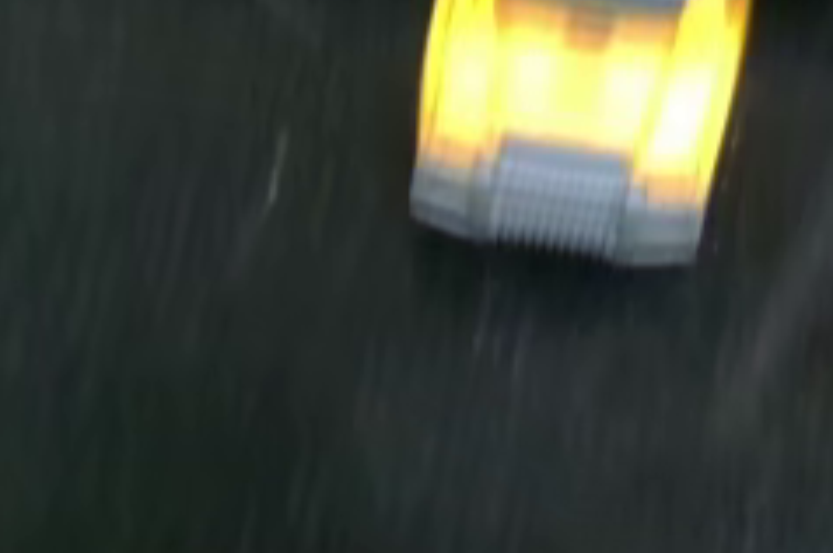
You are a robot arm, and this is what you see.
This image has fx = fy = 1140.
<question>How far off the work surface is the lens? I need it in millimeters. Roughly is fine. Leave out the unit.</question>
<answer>202</answer>
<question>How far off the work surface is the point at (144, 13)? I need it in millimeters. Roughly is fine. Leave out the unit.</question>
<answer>0</answer>
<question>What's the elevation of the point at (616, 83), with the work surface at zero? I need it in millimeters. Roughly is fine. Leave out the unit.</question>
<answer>49</answer>
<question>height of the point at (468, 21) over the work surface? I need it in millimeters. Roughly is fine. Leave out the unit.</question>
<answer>52</answer>
